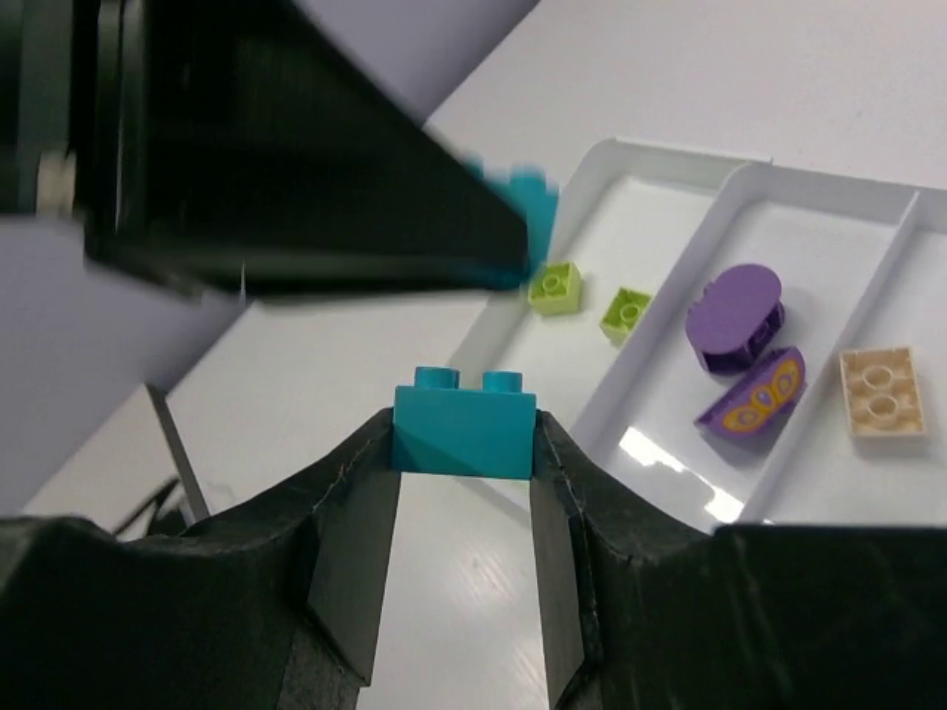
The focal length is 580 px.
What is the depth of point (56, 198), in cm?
11.0
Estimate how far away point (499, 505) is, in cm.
38.8
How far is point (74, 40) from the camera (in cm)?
11.1
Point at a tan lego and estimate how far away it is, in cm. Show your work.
Location: (879, 380)
Edges: (875, 351), (888, 436)
Size in pixels = √((888 - 875)² + (436 - 351)²) = 86 px
True size ≈ 4.4 cm
Distance = focal length · true size / size in pixels = 580 · 4.4 / 86 = 29.7 cm
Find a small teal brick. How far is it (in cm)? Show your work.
Location: (452, 429)
Edges: (395, 418), (533, 427)
Size in pixels = √((533 - 395)² + (427 - 418)²) = 138 px
True size ≈ 3.2 cm
Distance = focal length · true size / size in pixels = 580 · 3.2 / 138 = 13.4 cm
